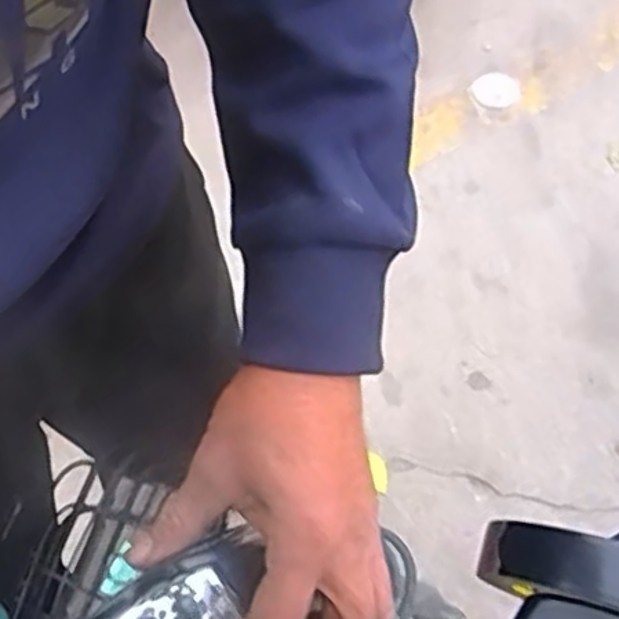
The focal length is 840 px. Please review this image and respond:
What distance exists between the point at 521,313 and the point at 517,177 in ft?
0.932

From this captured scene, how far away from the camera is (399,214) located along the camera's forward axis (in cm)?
36.8

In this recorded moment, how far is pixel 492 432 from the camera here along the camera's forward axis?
1.334m

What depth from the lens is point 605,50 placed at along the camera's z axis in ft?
5.692

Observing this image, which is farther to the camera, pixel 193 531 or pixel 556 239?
pixel 556 239

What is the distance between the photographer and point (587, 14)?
1.798 m

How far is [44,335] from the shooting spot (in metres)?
0.519

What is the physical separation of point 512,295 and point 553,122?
40.1cm

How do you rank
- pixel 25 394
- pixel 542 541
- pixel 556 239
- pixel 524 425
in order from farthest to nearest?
pixel 556 239
pixel 524 425
pixel 25 394
pixel 542 541

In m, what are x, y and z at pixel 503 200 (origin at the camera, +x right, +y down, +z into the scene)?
(0.350, -0.198, 1.556)

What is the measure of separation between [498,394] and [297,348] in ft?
3.470

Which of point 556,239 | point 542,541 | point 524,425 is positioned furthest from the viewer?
point 556,239

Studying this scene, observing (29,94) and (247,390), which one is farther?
(247,390)

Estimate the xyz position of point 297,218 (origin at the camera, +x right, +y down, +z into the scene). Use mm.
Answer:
(-5, -38, 351)

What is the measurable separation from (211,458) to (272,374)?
4.4 centimetres

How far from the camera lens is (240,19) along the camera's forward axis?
357 millimetres

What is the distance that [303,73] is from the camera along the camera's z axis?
0.344 m

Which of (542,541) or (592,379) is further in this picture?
(592,379)

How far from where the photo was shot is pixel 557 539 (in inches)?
9.03

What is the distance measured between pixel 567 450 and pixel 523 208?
1.488 feet

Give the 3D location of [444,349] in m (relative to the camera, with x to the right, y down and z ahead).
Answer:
(0.220, 0.066, 1.409)

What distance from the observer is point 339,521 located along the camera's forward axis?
1.130 feet

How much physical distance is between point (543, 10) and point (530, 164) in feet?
1.467
